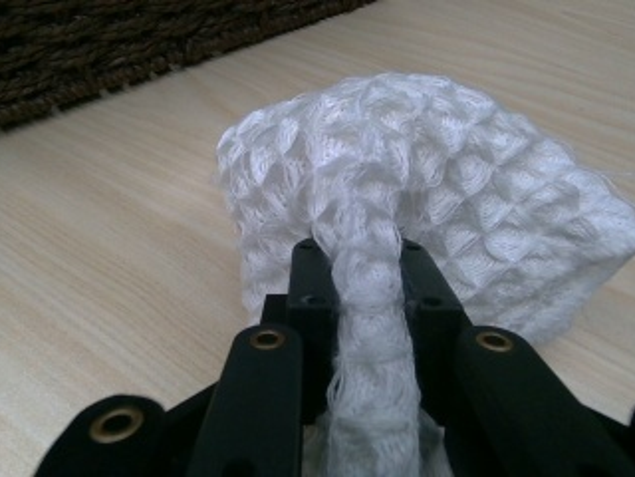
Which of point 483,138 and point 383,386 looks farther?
point 483,138

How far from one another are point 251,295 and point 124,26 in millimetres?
143

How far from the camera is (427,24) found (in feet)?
0.808

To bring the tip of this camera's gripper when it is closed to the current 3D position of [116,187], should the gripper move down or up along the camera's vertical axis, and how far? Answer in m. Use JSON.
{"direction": "up", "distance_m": 0.027}

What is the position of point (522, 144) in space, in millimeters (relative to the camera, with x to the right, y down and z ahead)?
(51, -23, 106)

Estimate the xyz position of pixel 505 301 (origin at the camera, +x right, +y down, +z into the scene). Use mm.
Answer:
(46, 15, 106)

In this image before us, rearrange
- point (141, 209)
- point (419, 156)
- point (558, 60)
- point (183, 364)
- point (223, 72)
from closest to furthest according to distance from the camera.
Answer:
point (419, 156)
point (183, 364)
point (141, 209)
point (223, 72)
point (558, 60)

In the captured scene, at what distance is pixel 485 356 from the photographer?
0.065 m

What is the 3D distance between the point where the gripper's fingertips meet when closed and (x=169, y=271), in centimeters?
7.5

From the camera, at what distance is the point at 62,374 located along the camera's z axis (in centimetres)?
13.4

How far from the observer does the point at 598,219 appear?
0.097 metres

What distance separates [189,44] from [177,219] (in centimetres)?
9.5

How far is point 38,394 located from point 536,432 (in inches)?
5.49

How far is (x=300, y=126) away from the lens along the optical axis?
102 mm

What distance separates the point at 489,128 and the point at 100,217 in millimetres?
141

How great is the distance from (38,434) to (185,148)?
11.7 centimetres

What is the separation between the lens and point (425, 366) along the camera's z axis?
0.249ft

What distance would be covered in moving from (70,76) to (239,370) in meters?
0.184

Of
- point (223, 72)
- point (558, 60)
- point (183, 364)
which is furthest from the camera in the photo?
point (558, 60)

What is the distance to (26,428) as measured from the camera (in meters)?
0.126

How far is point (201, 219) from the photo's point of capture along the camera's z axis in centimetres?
16.8

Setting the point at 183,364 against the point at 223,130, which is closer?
the point at 183,364

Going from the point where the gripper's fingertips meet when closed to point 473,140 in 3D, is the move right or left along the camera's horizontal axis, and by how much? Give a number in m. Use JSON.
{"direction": "right", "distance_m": 0.029}

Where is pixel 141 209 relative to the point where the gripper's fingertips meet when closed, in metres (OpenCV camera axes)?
(-0.077, -0.018, 0.056)

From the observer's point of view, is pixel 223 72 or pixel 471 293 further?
pixel 223 72

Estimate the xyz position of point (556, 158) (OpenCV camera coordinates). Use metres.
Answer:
(0.060, -0.020, 0.108)

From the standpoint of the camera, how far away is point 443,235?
104mm
